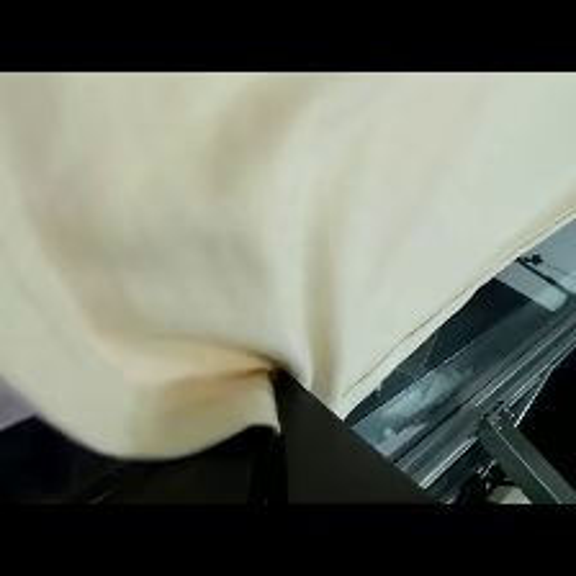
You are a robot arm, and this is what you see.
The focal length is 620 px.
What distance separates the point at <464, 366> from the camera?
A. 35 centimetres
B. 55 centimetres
A
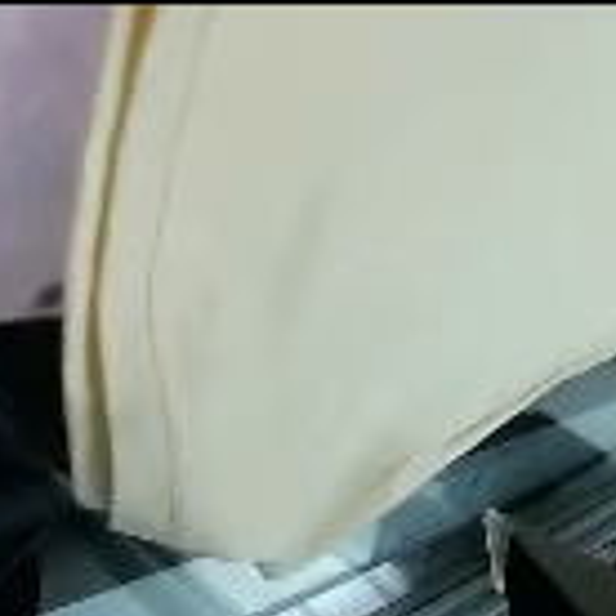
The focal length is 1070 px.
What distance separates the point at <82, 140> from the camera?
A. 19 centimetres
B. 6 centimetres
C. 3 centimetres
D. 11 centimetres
A
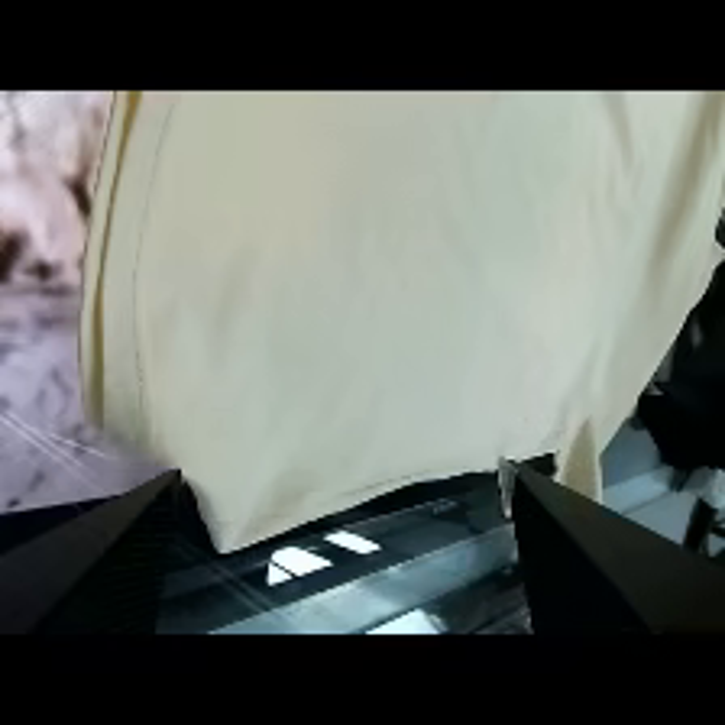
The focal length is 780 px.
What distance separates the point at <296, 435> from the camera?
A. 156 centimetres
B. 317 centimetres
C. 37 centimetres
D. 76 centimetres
C
